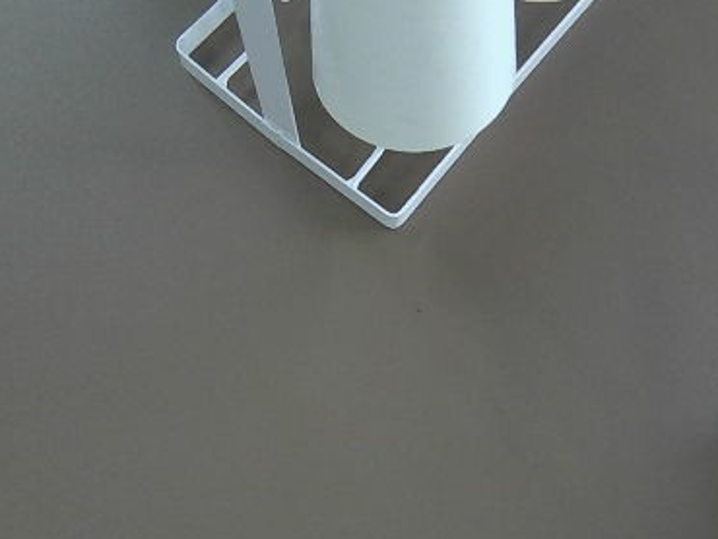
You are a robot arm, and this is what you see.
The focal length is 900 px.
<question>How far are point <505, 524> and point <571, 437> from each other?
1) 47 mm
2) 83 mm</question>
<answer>1)</answer>
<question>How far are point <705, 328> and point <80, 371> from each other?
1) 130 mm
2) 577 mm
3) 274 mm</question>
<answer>3)</answer>
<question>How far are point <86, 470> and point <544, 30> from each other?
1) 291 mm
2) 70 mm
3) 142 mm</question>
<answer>1)</answer>
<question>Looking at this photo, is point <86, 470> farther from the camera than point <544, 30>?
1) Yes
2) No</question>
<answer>2)</answer>
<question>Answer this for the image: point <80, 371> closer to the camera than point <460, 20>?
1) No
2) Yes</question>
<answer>1)</answer>
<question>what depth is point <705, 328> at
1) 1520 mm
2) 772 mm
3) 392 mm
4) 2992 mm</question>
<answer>3)</answer>
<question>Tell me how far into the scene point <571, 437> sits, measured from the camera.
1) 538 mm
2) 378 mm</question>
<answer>2)</answer>
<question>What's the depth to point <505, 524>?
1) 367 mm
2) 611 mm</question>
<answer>1)</answer>
